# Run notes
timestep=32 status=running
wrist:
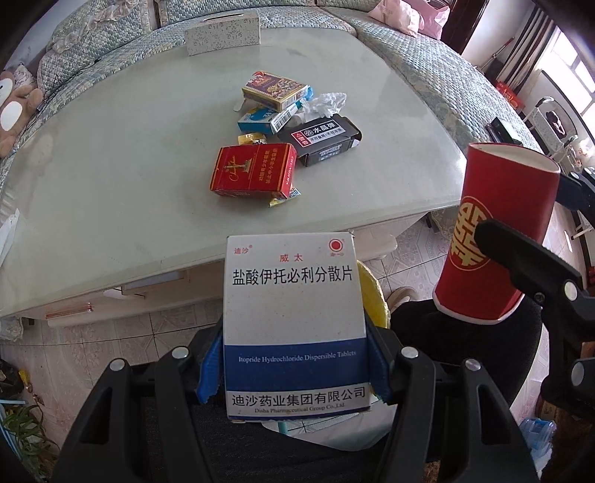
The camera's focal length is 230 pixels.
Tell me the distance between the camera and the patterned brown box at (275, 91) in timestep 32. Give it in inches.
Close to 9.5 inches.

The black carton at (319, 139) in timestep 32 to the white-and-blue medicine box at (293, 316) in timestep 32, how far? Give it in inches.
Around 9.3 inches, point to point.

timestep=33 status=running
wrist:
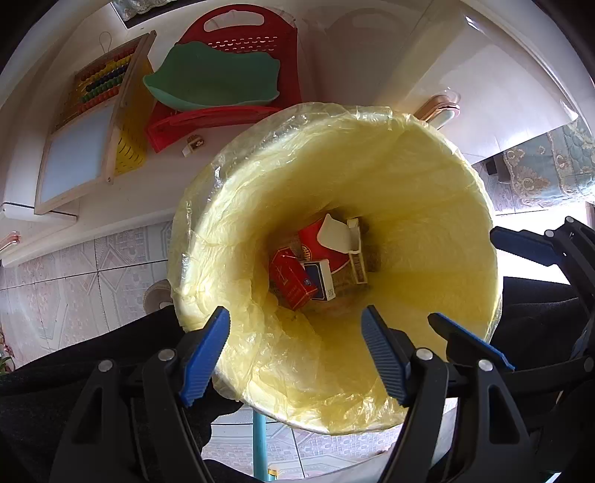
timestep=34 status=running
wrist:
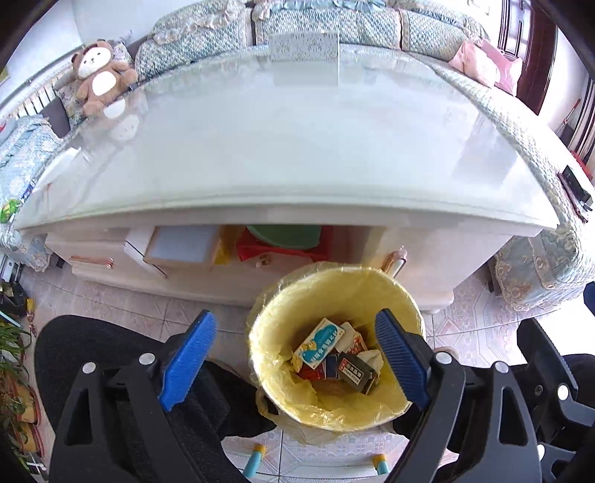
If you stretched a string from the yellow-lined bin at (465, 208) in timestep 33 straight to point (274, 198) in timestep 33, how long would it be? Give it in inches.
Straight line: 7.0 inches.

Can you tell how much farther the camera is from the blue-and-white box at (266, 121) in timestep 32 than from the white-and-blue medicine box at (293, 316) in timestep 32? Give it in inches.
Something like 6.4 inches.

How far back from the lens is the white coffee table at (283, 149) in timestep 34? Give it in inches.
It's about 8.8 inches away.

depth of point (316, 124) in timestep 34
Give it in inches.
Close to 9.7 inches.

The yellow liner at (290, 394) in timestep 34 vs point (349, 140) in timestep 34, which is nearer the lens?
Point (349, 140) in timestep 34 is nearer the lens.

